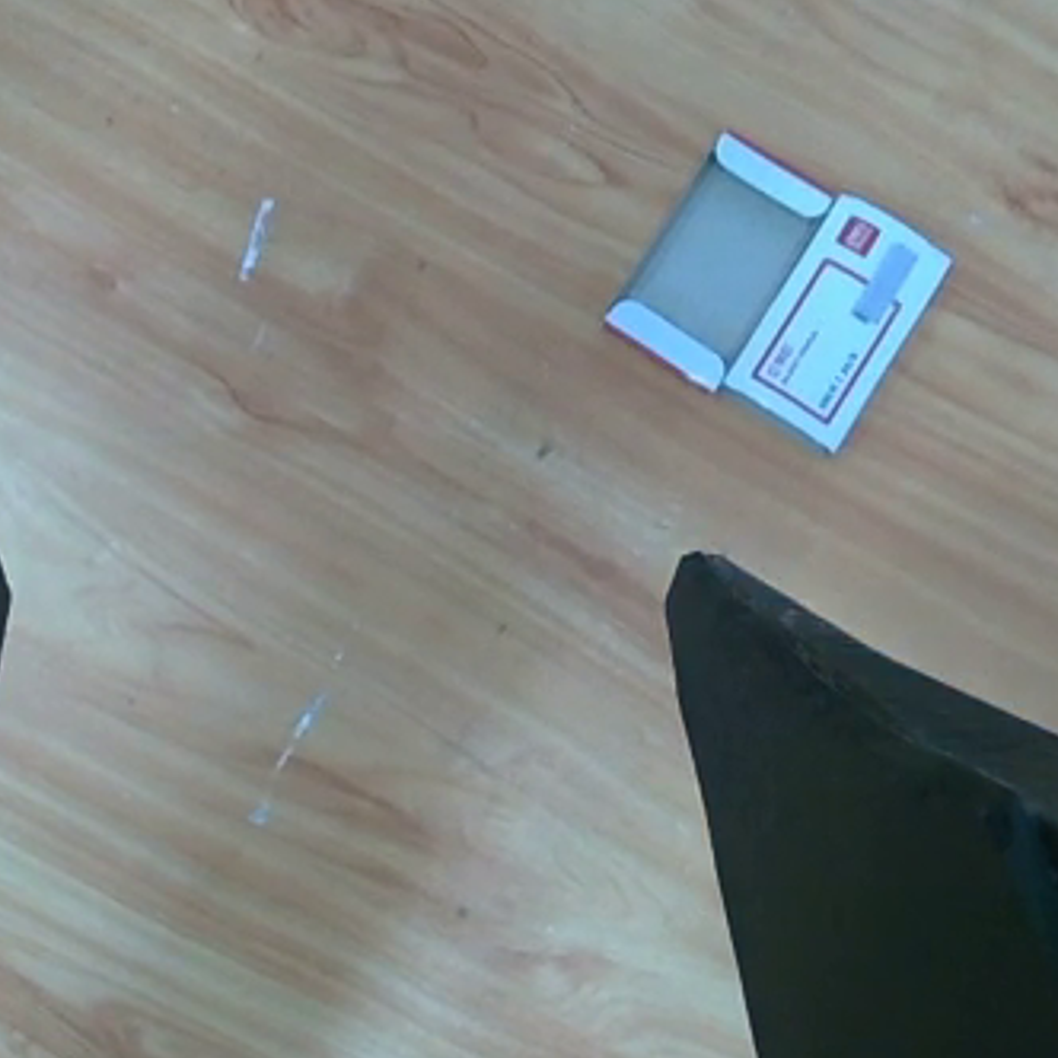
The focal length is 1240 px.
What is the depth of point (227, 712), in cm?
36.4
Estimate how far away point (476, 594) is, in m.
0.367
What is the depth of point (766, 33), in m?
0.383
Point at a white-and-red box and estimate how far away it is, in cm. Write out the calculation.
Position in the image: (782, 291)
Endpoints: (666, 220), (891, 359)
Span in pixels = √((891 − 666)² + (359 − 220)²) = 264 px
True span ≈ 7.7 cm
Distance from the camera = focal length × true span / span in pixels = 1240 × 7.7 / 264 = 36.2 cm
